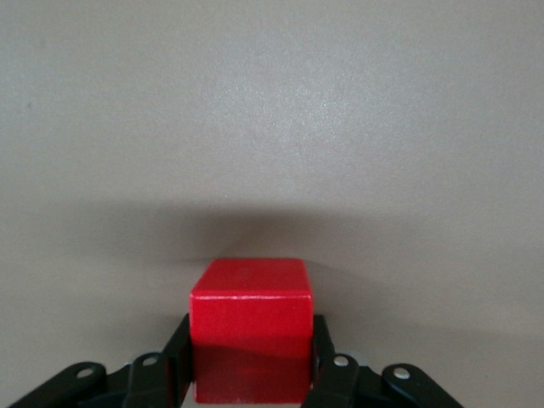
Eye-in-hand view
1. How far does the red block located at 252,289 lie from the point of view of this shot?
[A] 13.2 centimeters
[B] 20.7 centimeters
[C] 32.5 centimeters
A
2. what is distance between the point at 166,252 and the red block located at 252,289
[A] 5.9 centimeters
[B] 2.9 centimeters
A
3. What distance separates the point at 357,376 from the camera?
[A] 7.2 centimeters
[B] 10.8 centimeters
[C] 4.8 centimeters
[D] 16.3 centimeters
B
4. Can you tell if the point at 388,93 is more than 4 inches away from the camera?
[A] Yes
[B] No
A
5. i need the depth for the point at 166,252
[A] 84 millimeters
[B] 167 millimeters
B
